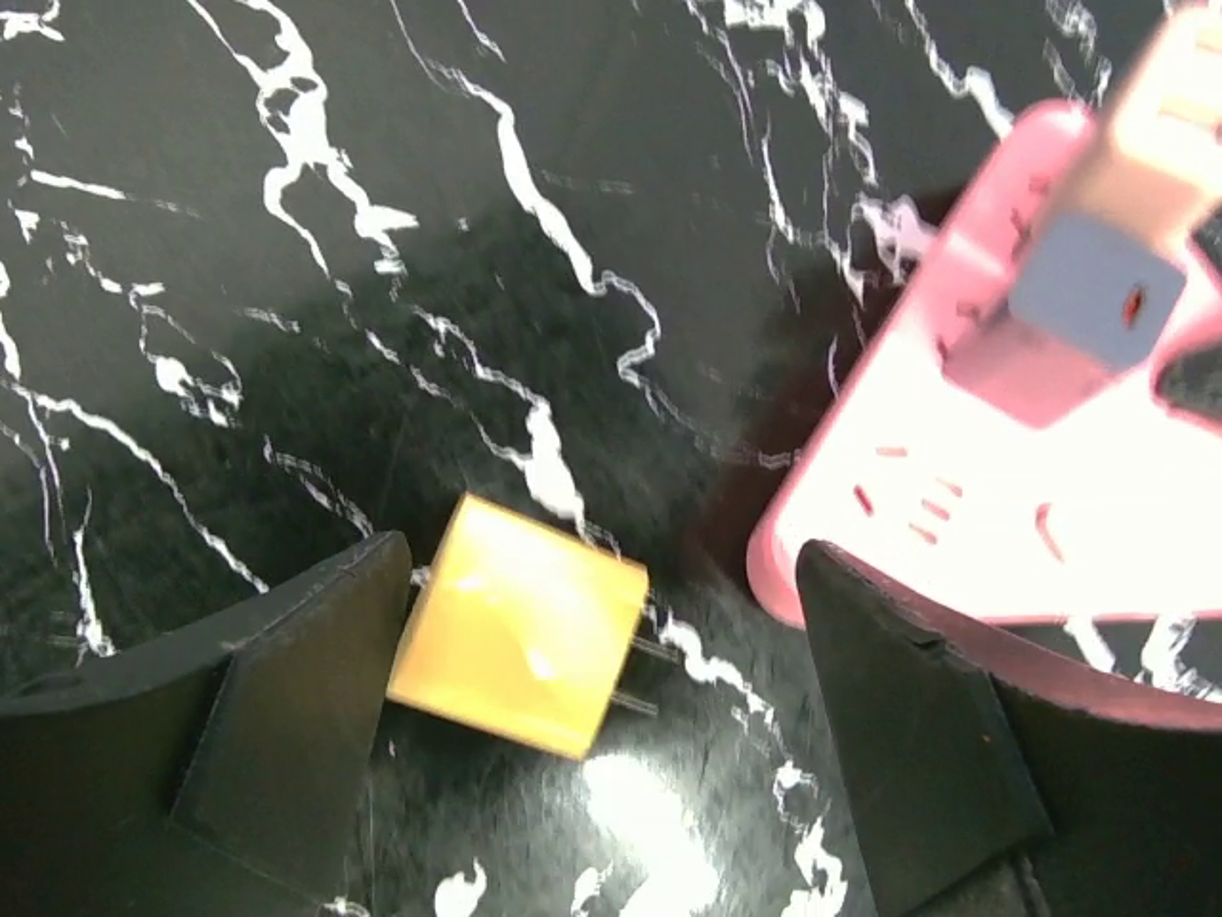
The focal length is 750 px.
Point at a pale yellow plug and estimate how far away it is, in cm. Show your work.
Position in the image: (524, 619)
Edges: (421, 593), (621, 668)
Apparent size = sqrt((621 - 421)^2 + (668 - 593)^2) = 214 px
Real size: about 4.3 cm
Distance = focal length * real size / apparent size = 750 * 4.3 / 214 = 15.1 cm
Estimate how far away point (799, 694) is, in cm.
19.1
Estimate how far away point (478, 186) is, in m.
0.181
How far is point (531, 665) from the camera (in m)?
0.147
